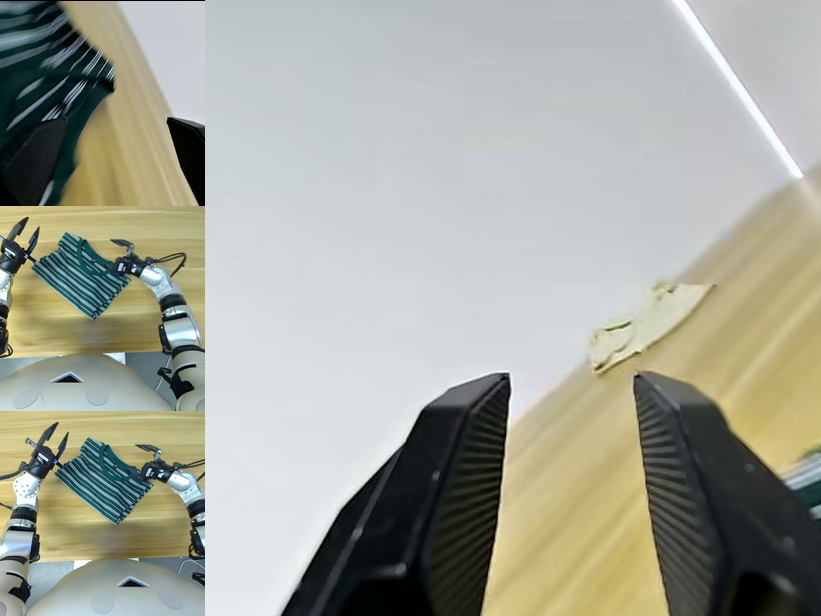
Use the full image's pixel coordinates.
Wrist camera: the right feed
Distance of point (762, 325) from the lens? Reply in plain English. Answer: Point (762, 325) lies at roughly 40.7 centimetres from the camera.
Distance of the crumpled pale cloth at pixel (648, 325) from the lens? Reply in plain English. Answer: The crumpled pale cloth at pixel (648, 325) lies at roughly 66.8 centimetres from the camera.
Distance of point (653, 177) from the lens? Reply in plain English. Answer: Point (653, 177) lies at roughly 78.3 centimetres from the camera.
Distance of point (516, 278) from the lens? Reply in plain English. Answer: Point (516, 278) lies at roughly 70.2 centimetres from the camera.
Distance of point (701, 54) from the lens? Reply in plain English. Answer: Point (701, 54) lies at roughly 83.2 centimetres from the camera.
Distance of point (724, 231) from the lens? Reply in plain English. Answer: Point (724, 231) lies at roughly 81.2 centimetres from the camera.
